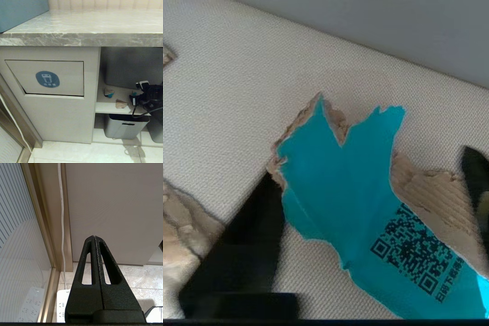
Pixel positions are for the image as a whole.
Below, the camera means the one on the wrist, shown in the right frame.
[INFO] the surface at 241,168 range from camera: 147 mm
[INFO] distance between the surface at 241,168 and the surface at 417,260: 96 mm
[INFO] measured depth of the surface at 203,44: 174 mm
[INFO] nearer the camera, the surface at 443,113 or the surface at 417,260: The surface at 417,260
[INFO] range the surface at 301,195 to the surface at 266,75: 97 mm
